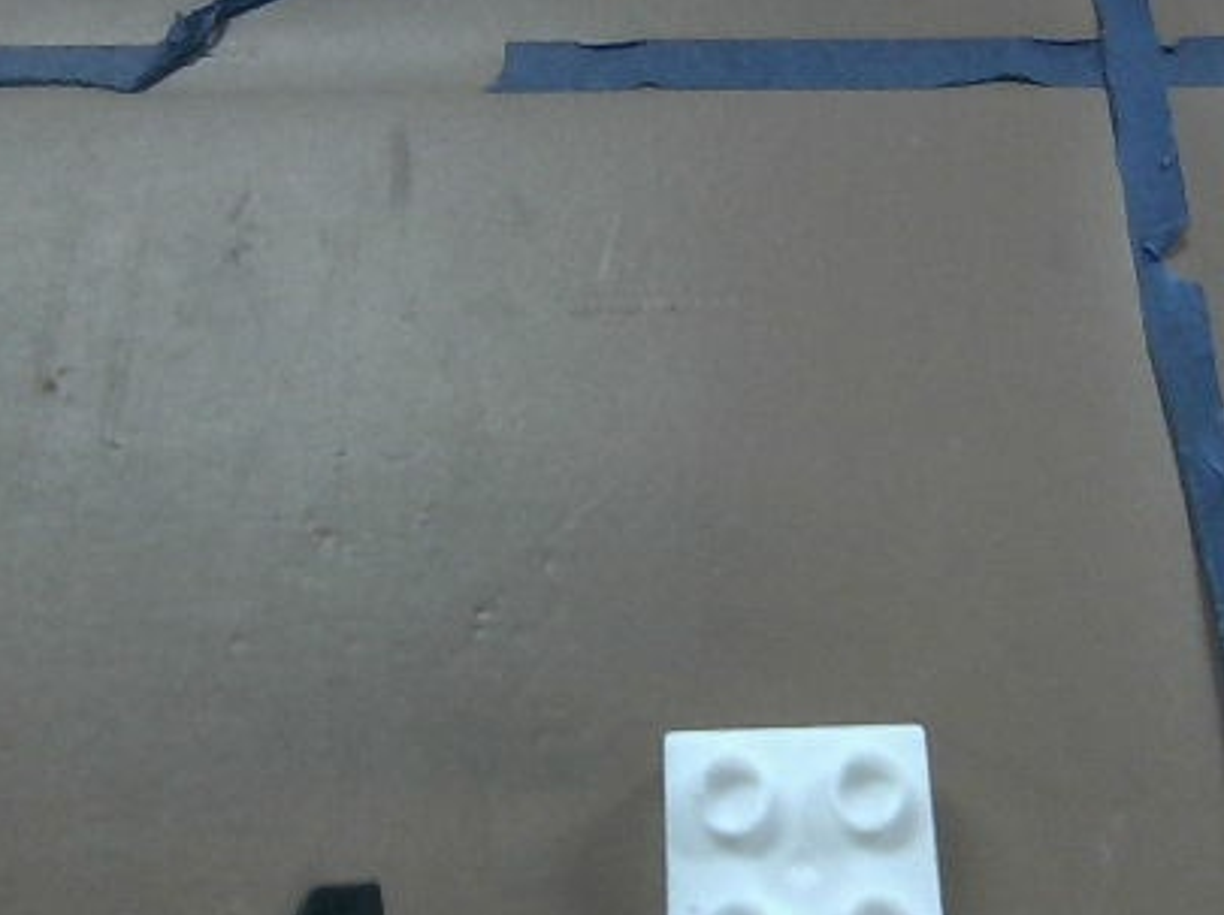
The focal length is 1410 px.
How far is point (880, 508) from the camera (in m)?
0.201
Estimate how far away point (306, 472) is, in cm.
20.3
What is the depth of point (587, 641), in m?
0.193
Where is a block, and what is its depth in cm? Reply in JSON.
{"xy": [805, 898], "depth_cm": 16.0}
